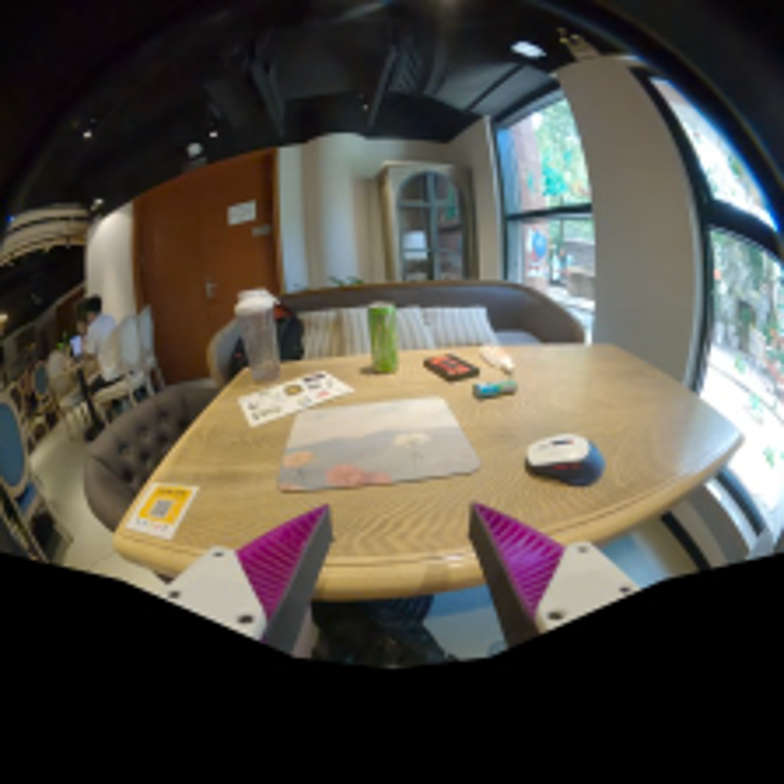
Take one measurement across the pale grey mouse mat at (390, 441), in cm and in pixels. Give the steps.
Actual size ≈ 26.0 cm
Endpoints: (285, 452), (462, 434)
Apparent size = √((462 − 285)² + (452 − 434)²) = 178 px
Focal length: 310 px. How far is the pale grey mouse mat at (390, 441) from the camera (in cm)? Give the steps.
Distance = focal length × actual size / apparent size = 310 × 26.0 / 178 = 45.3 cm
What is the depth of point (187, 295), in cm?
272.2
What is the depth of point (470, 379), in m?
0.62
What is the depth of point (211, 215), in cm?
246.8
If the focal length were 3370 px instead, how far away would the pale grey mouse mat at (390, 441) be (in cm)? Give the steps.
Distance = focal length × actual size / apparent size = 3370 × 26.0 / 178 = 492.2 cm
